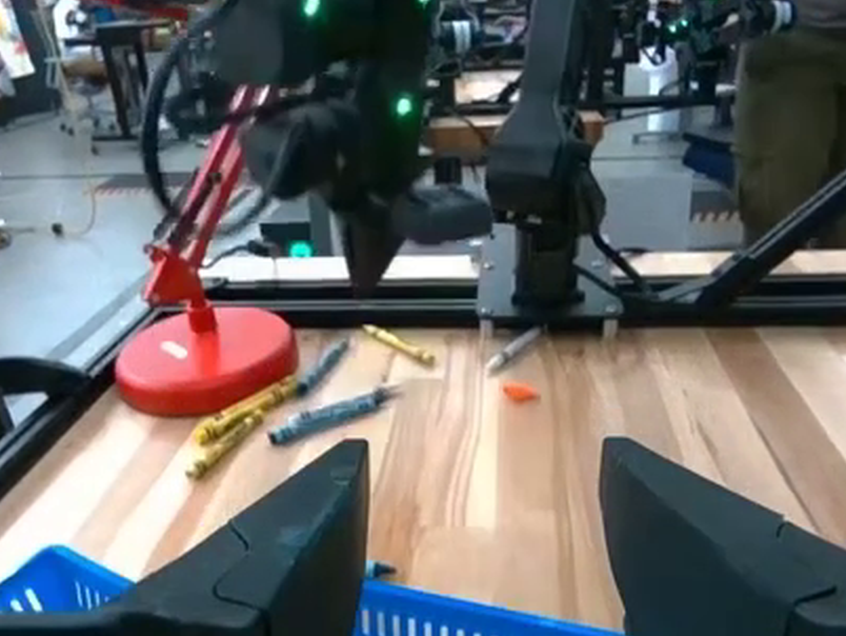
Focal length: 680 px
If the gripper's shell got scuffed by the blue-green crayon @ [312, 422], which side, left or right in the camera's view, would the scuff most likely be on?

left

Would a small move of the gripper to the camera's left take it farther from the blue-green crayon @ [312, 422]?

no

